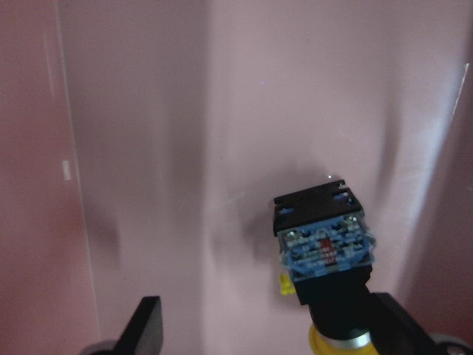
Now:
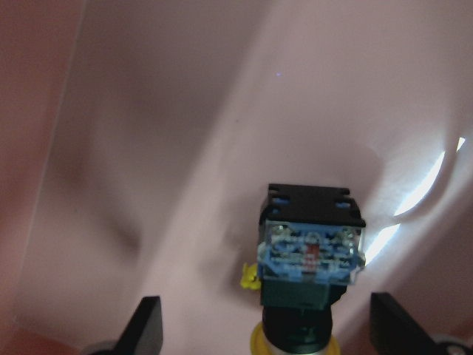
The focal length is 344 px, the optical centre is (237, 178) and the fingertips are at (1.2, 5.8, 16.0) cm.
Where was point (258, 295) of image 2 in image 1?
[297, 296]
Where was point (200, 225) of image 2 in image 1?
[230, 253]
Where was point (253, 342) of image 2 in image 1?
[313, 341]
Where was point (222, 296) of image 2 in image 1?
[273, 310]
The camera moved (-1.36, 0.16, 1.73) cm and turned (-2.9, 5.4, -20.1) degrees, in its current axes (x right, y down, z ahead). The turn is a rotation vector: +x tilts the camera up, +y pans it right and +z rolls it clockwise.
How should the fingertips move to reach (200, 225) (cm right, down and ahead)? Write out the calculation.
Match in image 1: (230, 253)
Lens distortion: small
Corrected for the turn = (230, 253) rotated by (2.9, -5.4, 20.1) degrees = (176, 223)
Shift in x = 176 - 200 = -24 px
Pixels from centre = 176 - 237 = -61 px
Depth = (focal length * move right - pixels from centre * move ahead) / shift = (344 * (-1.36) - (-61) * 1.73) / (-24) = (-467.84 - (-105.53)) / (-24) = -362.31 / (-24) = 15.1 cm
Right of the camera = (x - centre x) * depth / focal length = (200 - 237) * 15.1 / 344 = -1.6 cm
Down from the camera = (y - centre y) * depth / focal length = (225 - 178) * 15.1 / 344 = 2.1 cm
Offset = (right, down, depth) - fingertips = (-1.6, 2.1, 15.1) - (1.2, 5.8, 16.0) = (-2.8, -3.7, -0.9) cm
If I closed now, would that point be between the fingertips? no
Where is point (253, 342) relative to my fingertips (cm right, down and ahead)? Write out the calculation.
Match in image 1: (313, 341)
Lens distortion: small
Corrected for the turn = (313, 341) rotated by (2.9, -5.4, 20.1) degrees = (224, 329)
Shift in x = 224 - 253 = -29 px
Pixels from centre = 224 - 237 = -13 px
Depth = (focal length * move right - pixels from centre * move ahead) / shift = (344 * (-1.36) - (-13) * 1.73) / (-29) = (-467.84 - (-22.49)) / (-29) = -445.35 / (-29) = 15.4 cm
Right of the camera = (x - centre x) * depth / focal length = (253 - 237) * 15.4 / 344 = 0.7 cm
Down from the camera = (y - centre y) * depth / focal length = (342 - 178) * 15.4 / 344 = 7.3 cm
Offset = (right, down, depth) - fingertips = (0.7, 7.3, 15.4) - (1.2, 5.8, 16.0) = (-0.5, 1.5, -0.6) cm
If I closed now, would that point be between the fingertips? maybe
